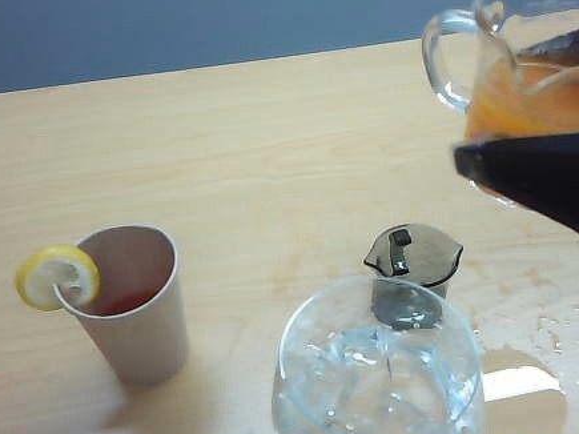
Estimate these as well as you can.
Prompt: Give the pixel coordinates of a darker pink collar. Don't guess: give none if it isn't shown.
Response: none

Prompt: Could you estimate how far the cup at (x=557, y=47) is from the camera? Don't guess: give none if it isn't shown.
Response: about 0.188 m

